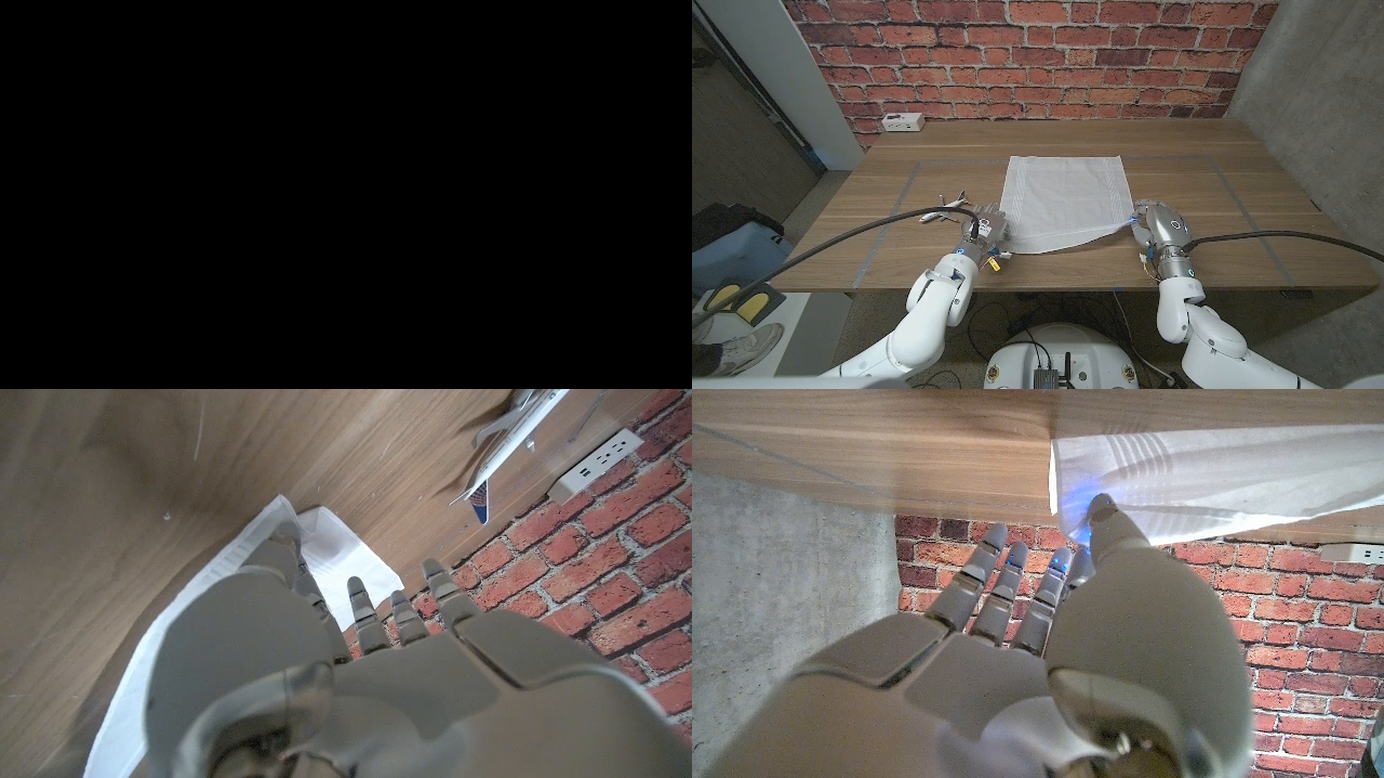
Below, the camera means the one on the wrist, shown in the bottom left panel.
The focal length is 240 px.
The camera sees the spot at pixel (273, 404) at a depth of 8.6 centimeters.
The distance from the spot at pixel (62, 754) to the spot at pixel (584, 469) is 88.6 centimeters.
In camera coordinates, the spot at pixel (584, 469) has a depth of 50.7 centimeters.
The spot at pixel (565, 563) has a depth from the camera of 57.7 centimeters.
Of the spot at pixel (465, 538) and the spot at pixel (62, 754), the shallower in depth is the spot at pixel (62, 754).
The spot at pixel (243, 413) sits 8.2 centimeters from the camera.
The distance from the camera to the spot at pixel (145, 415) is 6.9 centimeters.
